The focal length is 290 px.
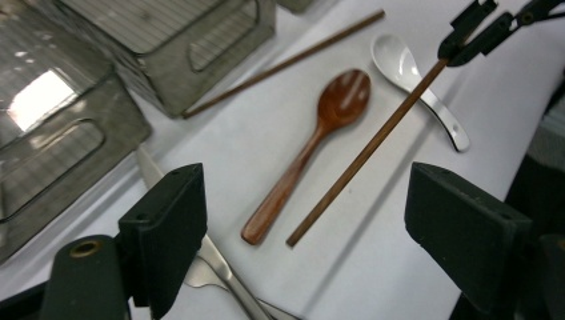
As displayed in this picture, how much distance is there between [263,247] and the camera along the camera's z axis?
0.21 meters

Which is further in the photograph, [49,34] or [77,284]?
[49,34]

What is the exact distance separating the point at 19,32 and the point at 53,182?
217 mm

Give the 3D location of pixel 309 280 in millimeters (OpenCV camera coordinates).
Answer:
(19, 85, 204)

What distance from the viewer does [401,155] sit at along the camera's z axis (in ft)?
0.82

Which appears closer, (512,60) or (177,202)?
(177,202)

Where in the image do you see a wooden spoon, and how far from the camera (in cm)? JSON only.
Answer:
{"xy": [313, 147], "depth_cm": 24.0}

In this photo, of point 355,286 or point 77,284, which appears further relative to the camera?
point 355,286

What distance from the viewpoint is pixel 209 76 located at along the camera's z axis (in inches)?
10.20

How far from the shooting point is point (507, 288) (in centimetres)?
6.5

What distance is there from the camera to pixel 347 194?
0.23 meters

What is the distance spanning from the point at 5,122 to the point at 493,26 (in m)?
0.39

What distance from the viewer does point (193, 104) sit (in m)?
0.27

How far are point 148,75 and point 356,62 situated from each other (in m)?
0.20

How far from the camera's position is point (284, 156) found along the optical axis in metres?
0.25

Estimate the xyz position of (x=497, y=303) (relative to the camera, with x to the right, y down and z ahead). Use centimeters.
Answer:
(5.0, 3.3, 6.6)

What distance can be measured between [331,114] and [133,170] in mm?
171

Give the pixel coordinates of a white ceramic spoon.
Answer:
(413, 80)

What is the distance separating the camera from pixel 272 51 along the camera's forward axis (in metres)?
0.30
